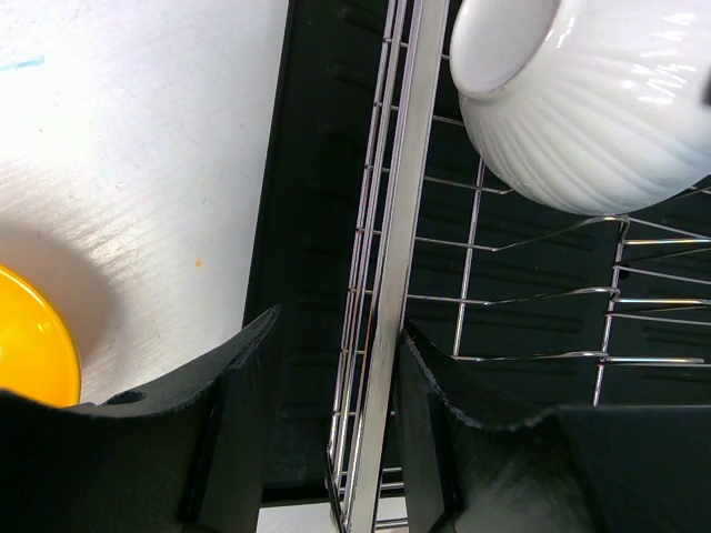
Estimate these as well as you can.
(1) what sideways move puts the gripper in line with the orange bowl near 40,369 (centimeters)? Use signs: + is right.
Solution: -13.5
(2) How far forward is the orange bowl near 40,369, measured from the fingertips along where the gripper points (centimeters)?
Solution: 0.5
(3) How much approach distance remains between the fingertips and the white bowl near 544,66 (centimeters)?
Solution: 4.4
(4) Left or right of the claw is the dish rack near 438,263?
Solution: right
